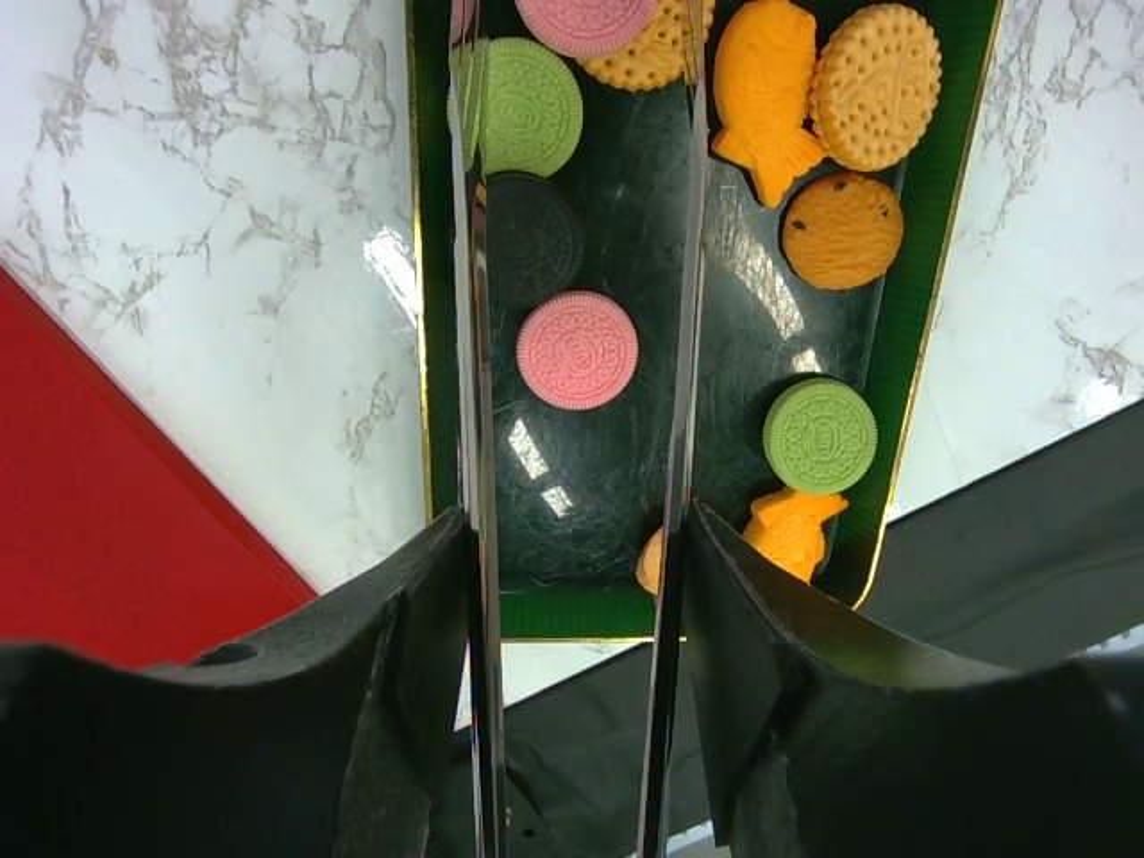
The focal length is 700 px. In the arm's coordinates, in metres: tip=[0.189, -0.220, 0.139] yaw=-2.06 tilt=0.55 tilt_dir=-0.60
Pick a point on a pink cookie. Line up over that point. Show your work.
Pink cookie: pixel (578, 347)
Spot straight below the gripper: (558, 378)
Gap right in the image ≈ 0.007 m
Gap up in the image ≈ 0.012 m
Image right, in the arm's axes = (cos(yaw), sin(yaw)) = (cos(-2.06), sin(-2.06)) = (-0.470, -0.883)
Image up, in the arm's axes = (-sin(yaw), cos(yaw)) = (0.883, -0.470)
Move = gap right × image right + gap up × image up = 0.007 × (-0.470, -0.883) + 0.012 × (0.883, -0.470) = (0.007, -0.012) m
Goal = tip + move = (0.189, -0.220) + (0.007, -0.012) = (0.196, -0.232) m
Length of the move = √(0.007² + (-0.012)²) = 0.014 m
Lined up already (within 0.02 m)? 0.014 < 0.02, so yes
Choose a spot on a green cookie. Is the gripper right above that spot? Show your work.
Green cookie: pixel (819, 433)
Spot straight below the gripper: (558, 378)
Gap right in the image ≈ 0.101 m
Gap up in the image ≈ -0.023 m
Image right, in the arm's axes = (cos(yaw), sin(yaw)) = (cos(-2.06), sin(-2.06)) = (-0.470, -0.883)
Image up, in the arm's axes = (-sin(yaw), cos(yaw)) = (0.883, -0.470)
Move = gap right × image right + gap up × image up = 0.101 × (-0.470, -0.883) + (-0.023) × (0.883, -0.470) = (-0.068, -0.078) m
Goal = tip + move = (0.189, -0.220) + (-0.068, -0.078) = (0.121, -0.298) m
Length of the move = √((-0.068)² + (-0.078)²) = 0.103 m
Lined up (within 0.02 m)? 0.103 ≥ 0.02, so no
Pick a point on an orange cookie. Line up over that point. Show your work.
Orange cookie: pixel (876, 84)
Spot straight below the gripper: (558, 378)
Gap right in the image ≈ 0.103 m
Gap up in the image ≈ 0.098 m
Image right, in the arm's axes = (cos(yaw), sin(yaw)) = (cos(-2.06), sin(-2.06)) = (-0.470, -0.883)
Image up, in the arm's axes = (-sin(yaw), cos(yaw)) = (0.883, -0.470)
Move = gap right × image right + gap up × image up = 0.103 × (-0.470, -0.883) + 0.098 × (0.883, -0.470) = (0.038, -0.137) m
Goal = tip + move = (0.189, -0.220) + (0.038, -0.137) = (0.227, -0.357) m
Length of the move = √(0.038² + (-0.137)²) = 0.142 m
Lined up already (within 0.02 m)? 0.142 ≥ 0.02, so no
